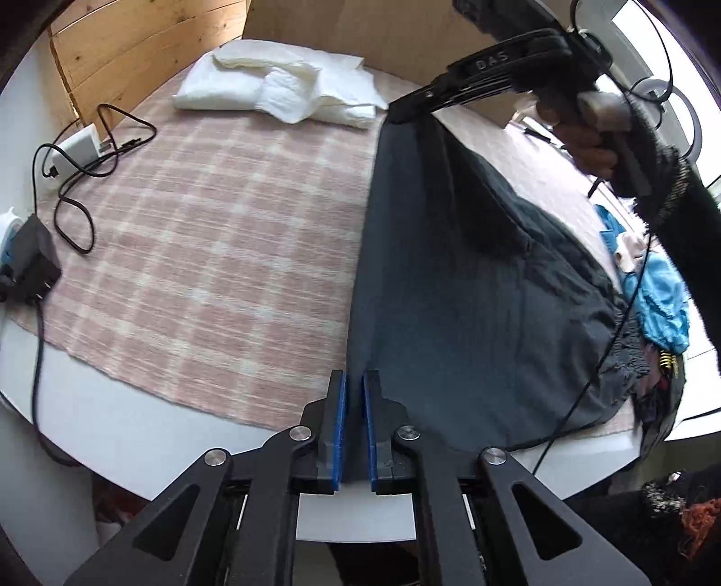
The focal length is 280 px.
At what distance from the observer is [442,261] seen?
20.6 cm

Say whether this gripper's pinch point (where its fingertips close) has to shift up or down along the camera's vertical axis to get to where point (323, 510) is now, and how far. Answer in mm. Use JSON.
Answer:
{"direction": "down", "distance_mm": 90}

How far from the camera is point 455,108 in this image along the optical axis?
0.375m

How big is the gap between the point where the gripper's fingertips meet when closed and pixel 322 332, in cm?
4.4

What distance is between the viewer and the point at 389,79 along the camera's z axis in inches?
13.74

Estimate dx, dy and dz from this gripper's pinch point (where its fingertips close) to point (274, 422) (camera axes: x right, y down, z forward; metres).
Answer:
(-0.045, 0.031, 0.010)

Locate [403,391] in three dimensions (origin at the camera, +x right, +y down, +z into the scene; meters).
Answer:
(0.028, 0.053, 0.162)

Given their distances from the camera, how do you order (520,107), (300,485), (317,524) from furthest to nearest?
(520,107) → (317,524) → (300,485)

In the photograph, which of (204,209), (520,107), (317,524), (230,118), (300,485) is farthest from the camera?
(520,107)

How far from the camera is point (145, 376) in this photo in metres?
0.125

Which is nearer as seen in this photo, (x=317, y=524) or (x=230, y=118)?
(x=317, y=524)

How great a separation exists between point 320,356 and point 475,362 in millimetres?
113

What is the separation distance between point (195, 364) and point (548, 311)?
296 mm

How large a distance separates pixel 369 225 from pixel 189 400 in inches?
6.15

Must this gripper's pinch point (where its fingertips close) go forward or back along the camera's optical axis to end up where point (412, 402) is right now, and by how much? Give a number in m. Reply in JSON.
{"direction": "forward", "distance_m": 0.031}

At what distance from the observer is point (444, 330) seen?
0.621 feet

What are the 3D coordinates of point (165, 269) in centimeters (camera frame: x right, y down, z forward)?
(-12.3, -2.2, 14.8)

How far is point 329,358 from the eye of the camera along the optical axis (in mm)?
161

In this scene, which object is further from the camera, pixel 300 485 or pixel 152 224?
pixel 152 224

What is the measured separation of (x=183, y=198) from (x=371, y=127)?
0.690 feet

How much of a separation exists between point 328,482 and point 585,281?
1.280 feet

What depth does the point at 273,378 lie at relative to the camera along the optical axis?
0.148 m

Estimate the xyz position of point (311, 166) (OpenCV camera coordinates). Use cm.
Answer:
(-3.8, -11.5, 21.1)

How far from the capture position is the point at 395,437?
74 mm

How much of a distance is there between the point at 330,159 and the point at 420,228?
0.102 meters

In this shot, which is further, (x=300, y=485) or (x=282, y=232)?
(x=282, y=232)

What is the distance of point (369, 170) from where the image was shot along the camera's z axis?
22.9cm
